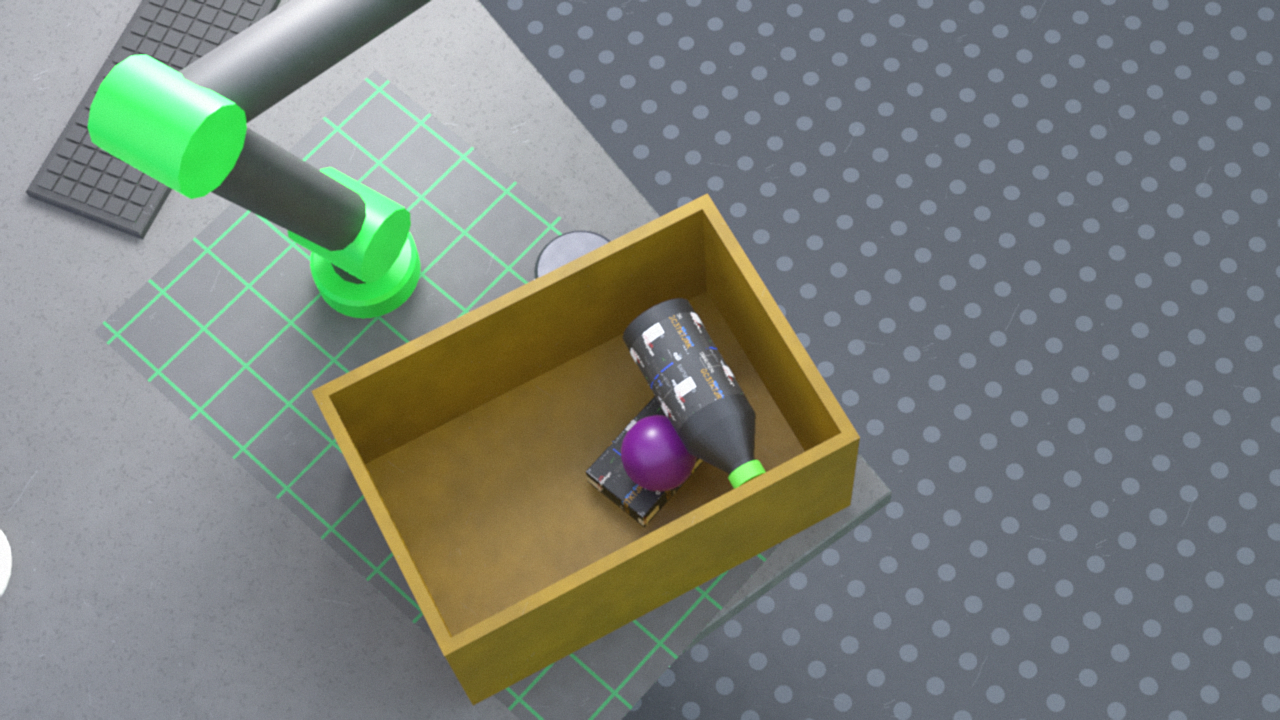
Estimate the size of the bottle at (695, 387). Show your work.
Actual span ≈ 17.2 cm
Edges: (649, 309), (750, 480)
Span in the image = √((750 - 649)² + (480 - 309)²) = 199 px
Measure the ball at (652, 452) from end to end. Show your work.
Actual span ≈ 6.5 cm
Edges: (633, 426), (677, 486)
Span in the image = √((677 - 633)² + (486 - 426)²) = 74 px
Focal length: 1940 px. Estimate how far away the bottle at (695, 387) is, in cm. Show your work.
Depth = focal length × actual span / span in the image = 1940 × 17.2 / 199 = 167.7 cm
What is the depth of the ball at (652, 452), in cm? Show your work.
Depth = focal length × actual span / span in the image = 1940 × 6.5 / 74 = 170.4 cm
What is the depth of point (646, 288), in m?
1.766
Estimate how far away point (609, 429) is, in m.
1.787
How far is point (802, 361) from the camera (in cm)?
162.2
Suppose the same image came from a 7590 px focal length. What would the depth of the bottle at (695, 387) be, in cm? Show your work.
Depth = focal length × actual span / span in the image = 7590 × 17.2 / 199 = 656.0 cm
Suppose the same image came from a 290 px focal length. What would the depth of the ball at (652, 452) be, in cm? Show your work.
Depth = focal length × actual span / span in the image = 290 × 6.5 / 74 = 25.5 cm
